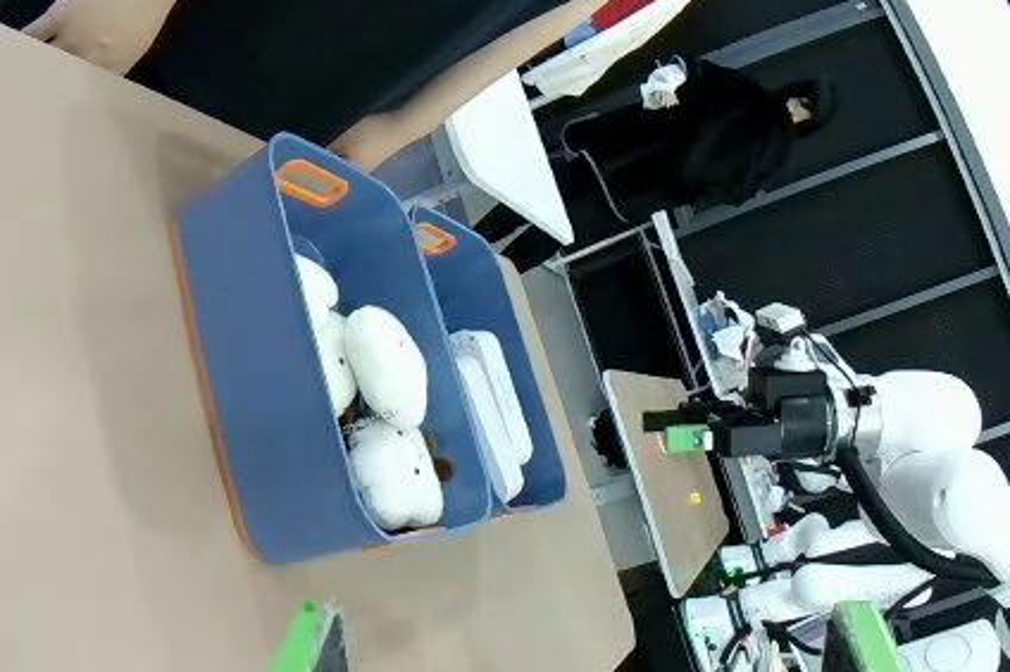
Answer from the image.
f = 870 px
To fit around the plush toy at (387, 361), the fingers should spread 5.1 cm.
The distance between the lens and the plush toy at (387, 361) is 60.6 cm.
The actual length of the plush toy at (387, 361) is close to 9.5 cm.
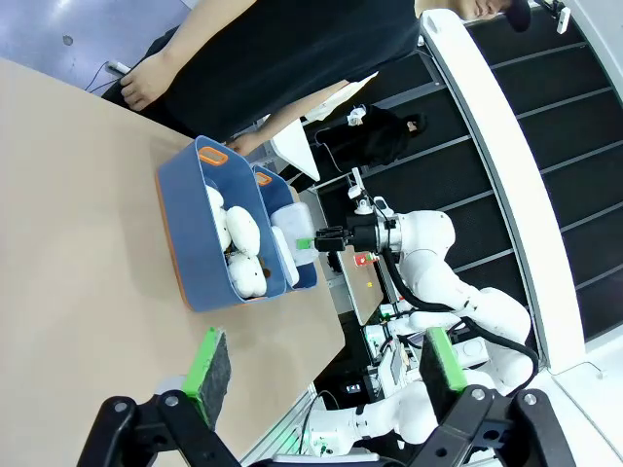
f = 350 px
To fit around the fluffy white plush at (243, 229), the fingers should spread 5.2 cm.
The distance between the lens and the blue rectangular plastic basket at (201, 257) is 49.4 cm.
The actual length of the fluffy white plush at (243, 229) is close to 9.8 cm.
